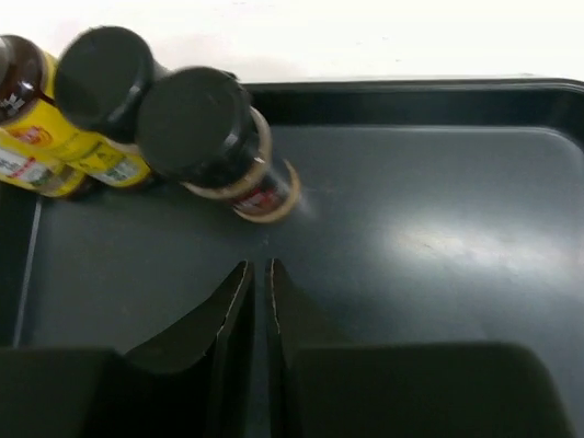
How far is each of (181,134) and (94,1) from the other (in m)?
0.21

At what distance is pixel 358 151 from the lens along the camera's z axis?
0.775 feet

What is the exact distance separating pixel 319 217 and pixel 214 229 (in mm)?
60

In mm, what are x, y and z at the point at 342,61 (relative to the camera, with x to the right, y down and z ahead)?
(29, -90, 247)

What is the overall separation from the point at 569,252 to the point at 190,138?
0.18 metres

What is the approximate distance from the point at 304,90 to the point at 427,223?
94mm

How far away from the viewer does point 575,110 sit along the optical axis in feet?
0.68

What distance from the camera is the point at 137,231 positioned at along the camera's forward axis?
254 millimetres

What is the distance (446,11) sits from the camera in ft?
0.79

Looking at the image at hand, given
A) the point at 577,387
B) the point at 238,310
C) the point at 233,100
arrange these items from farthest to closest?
the point at 577,387
the point at 233,100
the point at 238,310

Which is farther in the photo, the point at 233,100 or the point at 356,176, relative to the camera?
the point at 356,176

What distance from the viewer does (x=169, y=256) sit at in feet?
0.81

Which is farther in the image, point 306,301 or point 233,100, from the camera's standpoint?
point 233,100

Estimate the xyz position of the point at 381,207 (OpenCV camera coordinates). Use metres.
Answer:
(0.047, -0.006, 0.230)

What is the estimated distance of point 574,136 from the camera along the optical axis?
21.5 cm

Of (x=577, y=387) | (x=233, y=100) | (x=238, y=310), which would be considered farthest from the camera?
(x=577, y=387)

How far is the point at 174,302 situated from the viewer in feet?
0.80

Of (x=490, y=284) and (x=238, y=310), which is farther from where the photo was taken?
(x=490, y=284)

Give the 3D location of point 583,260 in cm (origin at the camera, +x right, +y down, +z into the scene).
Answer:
(13.8, 2.0, 20.9)

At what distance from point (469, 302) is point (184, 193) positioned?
0.541ft

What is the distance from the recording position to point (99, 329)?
248mm

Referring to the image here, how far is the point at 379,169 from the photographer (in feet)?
0.76

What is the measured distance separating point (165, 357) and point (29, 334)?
0.24 metres
